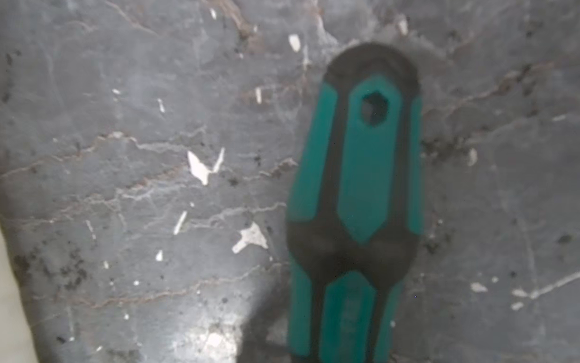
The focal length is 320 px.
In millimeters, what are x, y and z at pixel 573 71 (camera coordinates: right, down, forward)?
(67, -24, 72)

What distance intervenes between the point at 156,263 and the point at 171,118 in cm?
4.3

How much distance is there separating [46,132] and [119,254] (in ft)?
0.14

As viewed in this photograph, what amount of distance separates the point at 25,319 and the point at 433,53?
0.15 metres

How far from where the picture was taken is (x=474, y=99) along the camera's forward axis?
7.7 cm

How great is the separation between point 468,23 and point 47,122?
0.12 meters

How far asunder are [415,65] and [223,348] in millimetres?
96

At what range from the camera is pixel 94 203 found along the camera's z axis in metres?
0.11

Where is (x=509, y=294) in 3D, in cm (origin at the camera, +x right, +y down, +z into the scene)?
(5.9, 2.8, 7.9)

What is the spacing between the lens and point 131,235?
0.343 feet

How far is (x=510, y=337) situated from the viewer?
0.08 meters

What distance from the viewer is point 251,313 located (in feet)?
0.32

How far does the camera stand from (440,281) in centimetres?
8.3

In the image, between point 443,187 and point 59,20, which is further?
point 59,20

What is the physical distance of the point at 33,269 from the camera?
0.12 meters

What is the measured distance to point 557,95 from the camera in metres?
0.07

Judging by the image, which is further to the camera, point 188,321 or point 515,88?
point 188,321

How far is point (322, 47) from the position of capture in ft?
0.28

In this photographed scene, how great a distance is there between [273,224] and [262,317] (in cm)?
2.8

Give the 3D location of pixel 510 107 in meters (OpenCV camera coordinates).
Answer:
(0.054, -0.017, 0.075)
